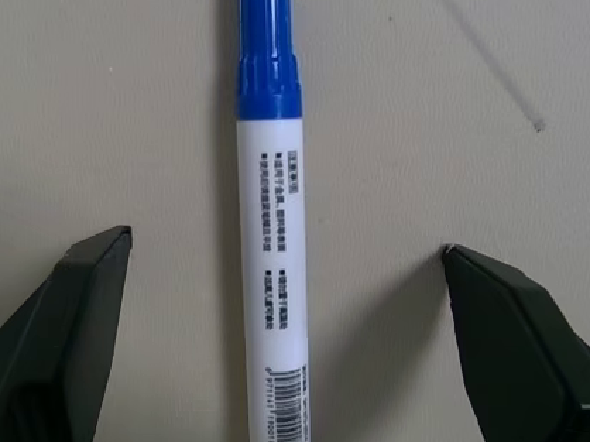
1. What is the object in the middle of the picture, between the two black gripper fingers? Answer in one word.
marker
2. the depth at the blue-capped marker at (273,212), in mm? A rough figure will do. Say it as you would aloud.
one hundred sixteen millimetres
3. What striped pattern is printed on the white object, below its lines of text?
a barcode
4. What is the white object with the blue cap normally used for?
writing or drawing
